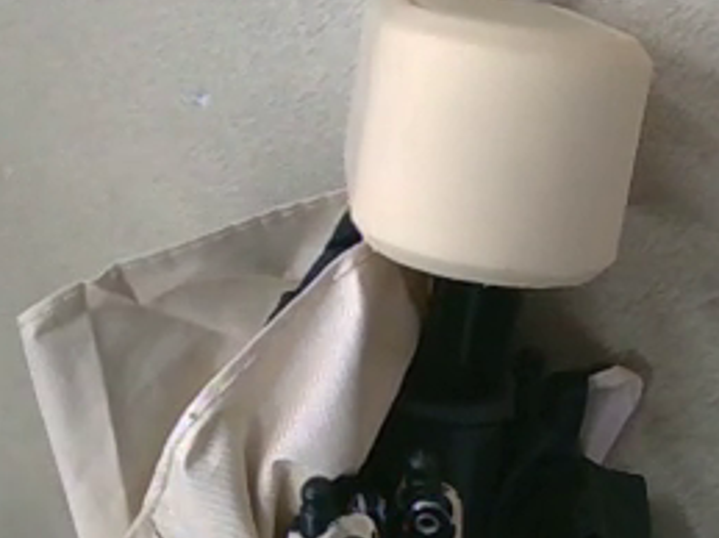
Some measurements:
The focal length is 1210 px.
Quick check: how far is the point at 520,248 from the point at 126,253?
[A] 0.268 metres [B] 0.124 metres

[B] 0.124 metres

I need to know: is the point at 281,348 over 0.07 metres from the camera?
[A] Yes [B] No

[A] Yes

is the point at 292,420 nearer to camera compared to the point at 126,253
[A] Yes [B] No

[A] Yes

